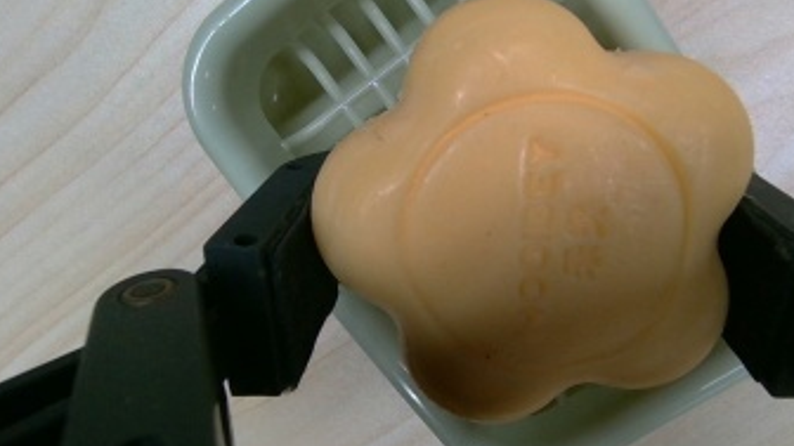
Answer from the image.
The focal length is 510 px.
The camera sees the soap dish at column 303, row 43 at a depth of 108 mm.
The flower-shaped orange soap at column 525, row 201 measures 65 mm across.
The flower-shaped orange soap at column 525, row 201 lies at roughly 68 mm from the camera.
